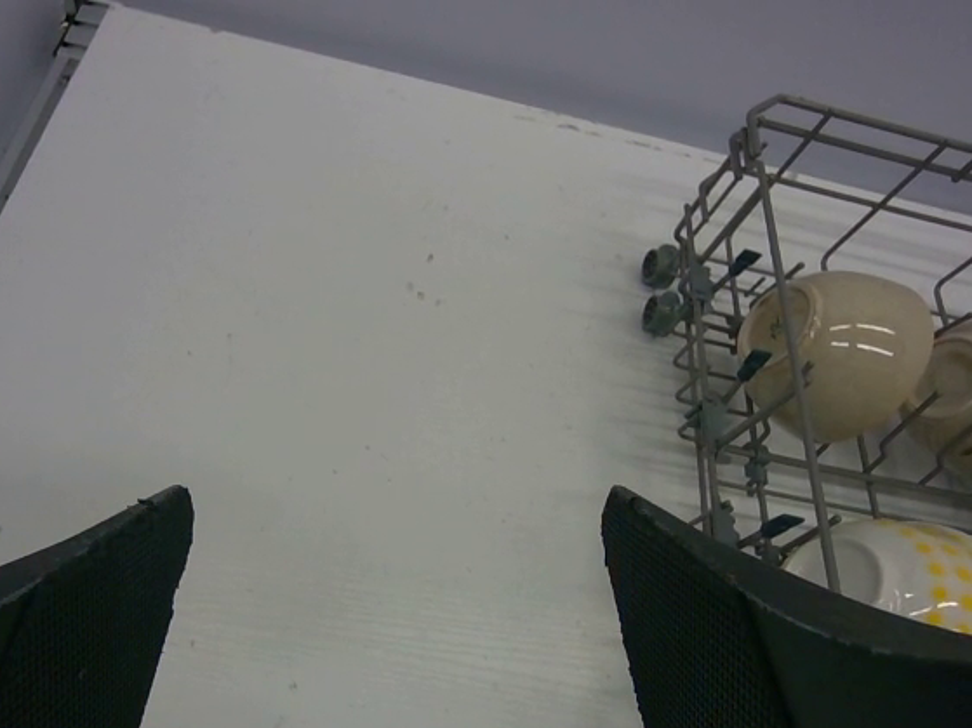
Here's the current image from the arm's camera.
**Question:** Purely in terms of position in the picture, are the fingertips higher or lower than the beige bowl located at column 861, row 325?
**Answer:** In the picture, the fingertips appear lower than the beige bowl located at column 861, row 325.

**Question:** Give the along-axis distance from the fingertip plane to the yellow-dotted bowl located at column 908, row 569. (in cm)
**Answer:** It's 7.8 cm.

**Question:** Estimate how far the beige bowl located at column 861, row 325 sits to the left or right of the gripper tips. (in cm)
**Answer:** Looks like 26.9 cm to the right.

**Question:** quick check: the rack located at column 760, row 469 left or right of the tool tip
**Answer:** Confirmed: right.

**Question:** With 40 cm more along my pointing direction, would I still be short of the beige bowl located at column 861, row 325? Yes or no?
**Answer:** No

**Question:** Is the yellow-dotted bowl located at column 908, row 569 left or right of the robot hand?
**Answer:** Hmm, right.

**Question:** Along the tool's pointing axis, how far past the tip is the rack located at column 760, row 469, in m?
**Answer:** 0.197 m or so.

